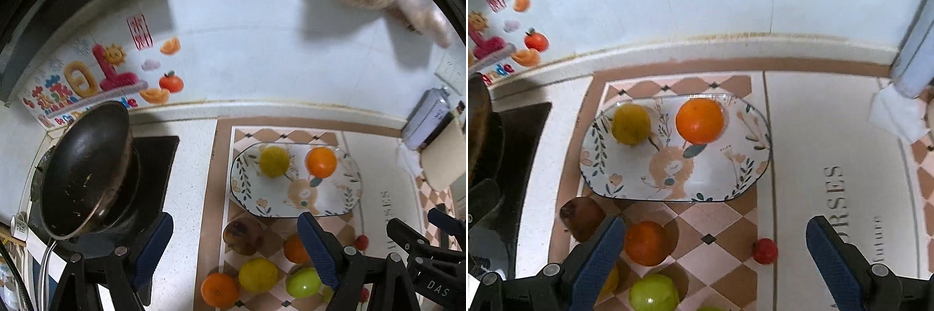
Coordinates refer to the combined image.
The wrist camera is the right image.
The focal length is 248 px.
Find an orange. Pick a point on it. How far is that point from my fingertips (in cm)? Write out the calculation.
Where the fingertips would meet: pixel (715, 218), depth ≈ 12.9 cm
Orange: pixel (699, 120), depth ≈ 31.1 cm
Ahead = object depth - fingertip depth = 31.1 - 12.9 = 18.2 cm
Right of the fingertips ≈ -1.8 cm
Down from the fingertips ≈ -7.3 cm
Total distance = √(ahead² + right² + down²) = √(18.2² + (-1.8)² + (-7.3)²) = 19.7 cm
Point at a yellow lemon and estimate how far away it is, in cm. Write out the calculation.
Pixel: (631, 123)
Edge pixels: (631, 103), (631, 145)
Apparent span = 145 - 103 = 42 px
Actual span ≈ 5.9 cm
Depth = focal length · actual span / apparent span = 248 · 5.9 / 42 = 34.8 cm
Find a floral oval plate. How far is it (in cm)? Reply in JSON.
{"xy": [716, 186], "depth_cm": 31.5}
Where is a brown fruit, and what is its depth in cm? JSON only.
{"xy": [580, 218], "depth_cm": 26.6}
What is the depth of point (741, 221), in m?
0.305
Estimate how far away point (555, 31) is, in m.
0.354
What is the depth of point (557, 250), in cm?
30.4
